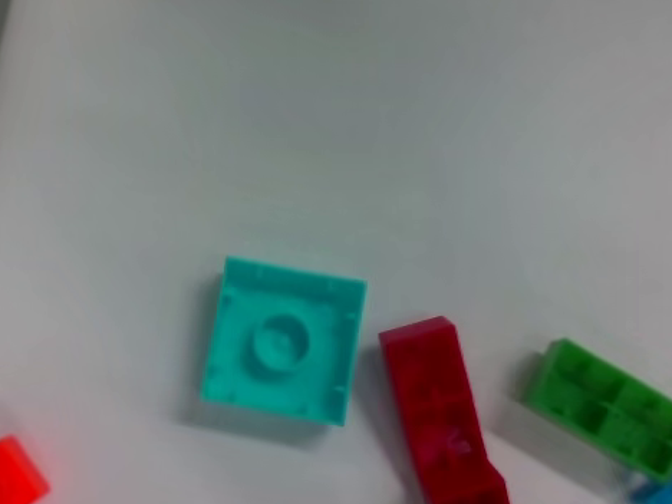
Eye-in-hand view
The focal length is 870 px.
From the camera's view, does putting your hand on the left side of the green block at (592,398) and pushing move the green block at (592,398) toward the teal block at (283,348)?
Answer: no
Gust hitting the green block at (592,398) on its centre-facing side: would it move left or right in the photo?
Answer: right
